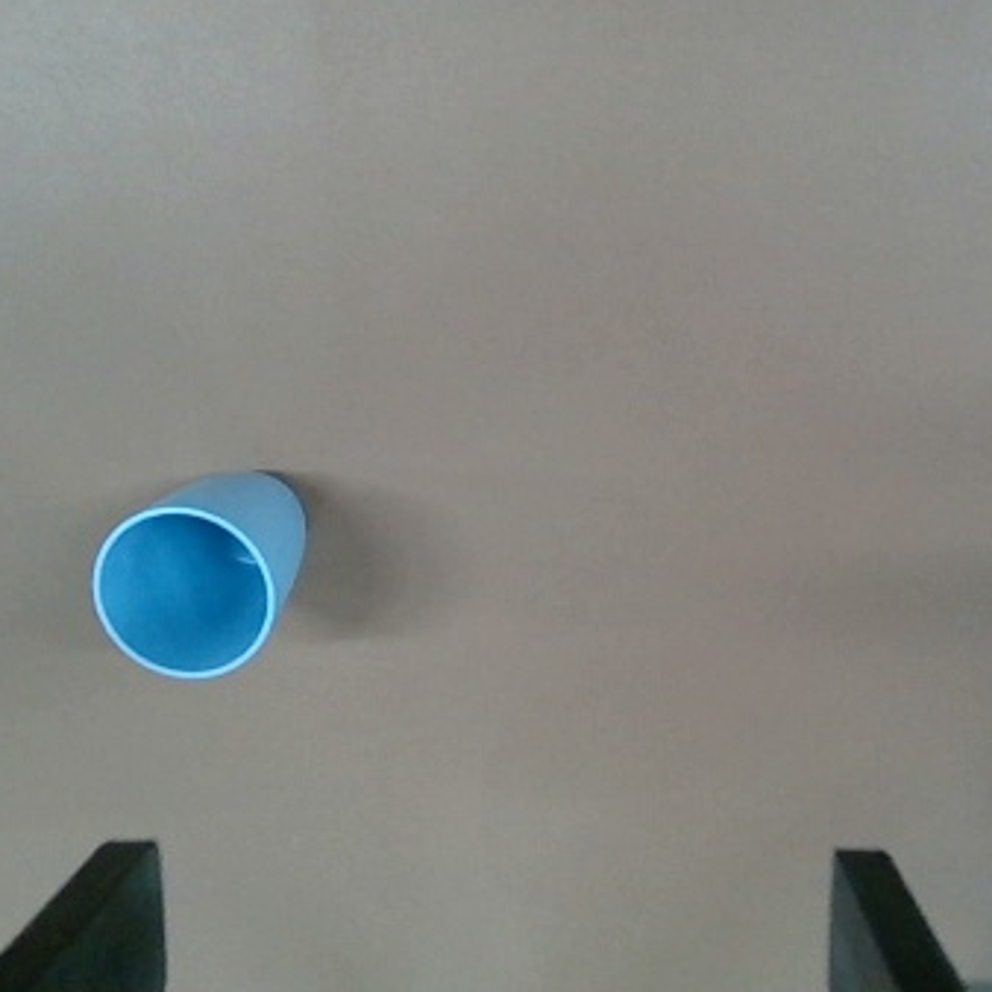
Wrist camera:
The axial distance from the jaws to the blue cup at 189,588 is 38.0 cm.
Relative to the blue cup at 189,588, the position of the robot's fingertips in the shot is lower.
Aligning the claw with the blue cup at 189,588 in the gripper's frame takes 17.5 cm to the left and 4.5 cm down.
